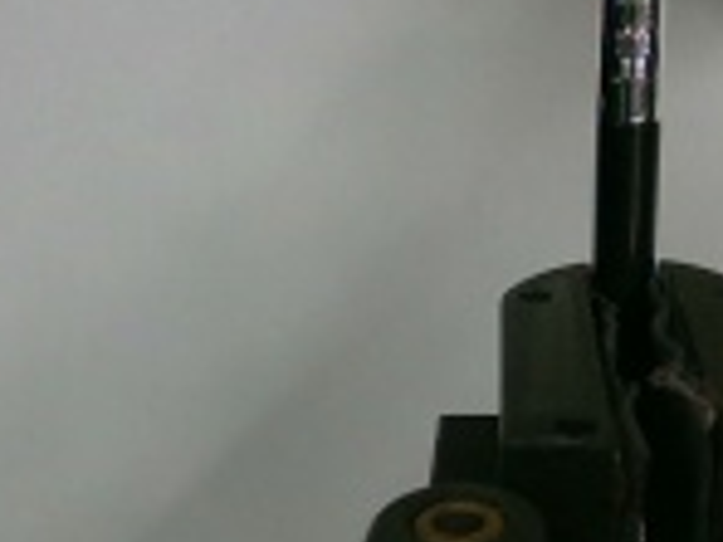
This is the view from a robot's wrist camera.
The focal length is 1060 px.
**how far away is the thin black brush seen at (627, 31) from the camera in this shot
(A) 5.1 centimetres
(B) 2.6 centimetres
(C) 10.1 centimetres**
C

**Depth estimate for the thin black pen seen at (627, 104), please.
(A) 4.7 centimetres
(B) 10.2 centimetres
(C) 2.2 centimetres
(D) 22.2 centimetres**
B

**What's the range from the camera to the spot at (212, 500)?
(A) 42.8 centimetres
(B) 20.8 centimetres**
B

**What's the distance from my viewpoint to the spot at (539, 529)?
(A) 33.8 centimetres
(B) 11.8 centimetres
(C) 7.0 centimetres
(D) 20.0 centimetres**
C

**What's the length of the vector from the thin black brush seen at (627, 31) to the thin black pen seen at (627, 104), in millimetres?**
7 millimetres.

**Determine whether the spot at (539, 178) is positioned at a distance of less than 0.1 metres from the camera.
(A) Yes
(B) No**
B

